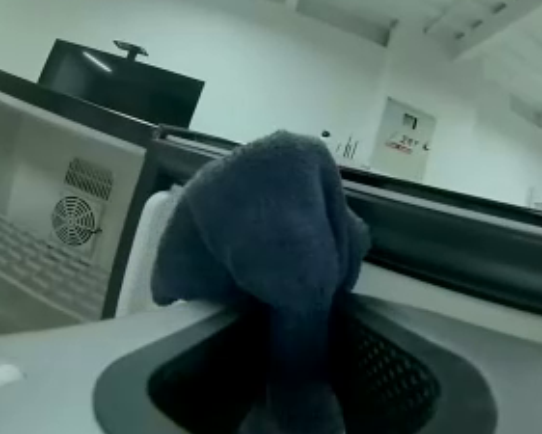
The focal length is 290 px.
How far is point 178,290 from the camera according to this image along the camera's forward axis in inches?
4.56

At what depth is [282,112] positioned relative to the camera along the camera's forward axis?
218.9 cm

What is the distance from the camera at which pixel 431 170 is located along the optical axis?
2.13 m

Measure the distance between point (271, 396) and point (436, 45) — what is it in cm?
285.3

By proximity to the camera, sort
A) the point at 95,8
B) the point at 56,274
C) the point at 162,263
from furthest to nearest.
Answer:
the point at 95,8 → the point at 56,274 → the point at 162,263

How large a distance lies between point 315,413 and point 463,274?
0.250ft

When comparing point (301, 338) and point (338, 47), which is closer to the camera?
point (301, 338)

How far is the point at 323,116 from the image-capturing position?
86.64 inches

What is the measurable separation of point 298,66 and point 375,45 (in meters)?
0.75

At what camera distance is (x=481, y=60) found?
76.94 inches

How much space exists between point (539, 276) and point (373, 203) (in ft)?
0.22

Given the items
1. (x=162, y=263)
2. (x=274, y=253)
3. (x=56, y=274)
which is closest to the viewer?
(x=274, y=253)

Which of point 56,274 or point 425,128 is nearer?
point 56,274

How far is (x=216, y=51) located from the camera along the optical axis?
211.5cm

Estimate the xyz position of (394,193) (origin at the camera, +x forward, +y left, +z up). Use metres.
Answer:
(0.111, -0.049, 0.008)

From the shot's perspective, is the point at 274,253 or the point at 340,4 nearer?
the point at 274,253

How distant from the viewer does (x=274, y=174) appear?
0.09 m

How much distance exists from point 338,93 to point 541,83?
6.645ft

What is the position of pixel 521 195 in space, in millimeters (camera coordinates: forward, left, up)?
(2307, -2479, 94)

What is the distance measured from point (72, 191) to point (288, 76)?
2086mm

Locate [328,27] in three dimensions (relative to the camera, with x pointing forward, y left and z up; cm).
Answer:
(212.0, -48.2, 161.7)

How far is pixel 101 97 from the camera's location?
69.88 inches

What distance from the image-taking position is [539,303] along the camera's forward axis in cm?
8.0
